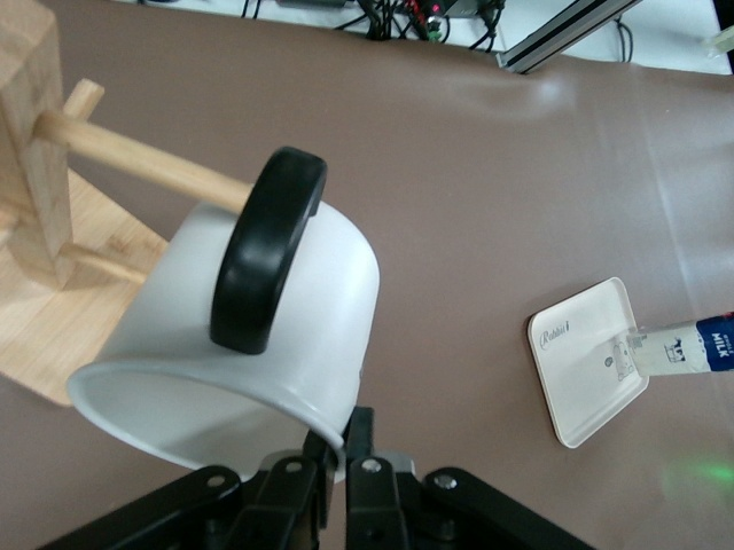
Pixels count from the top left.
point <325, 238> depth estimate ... 6.2 in.
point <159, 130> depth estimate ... 17.5 in.
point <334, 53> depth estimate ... 22.8 in.
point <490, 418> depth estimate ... 24.4 in.
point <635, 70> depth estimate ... 41.7 in.
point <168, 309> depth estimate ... 5.1 in.
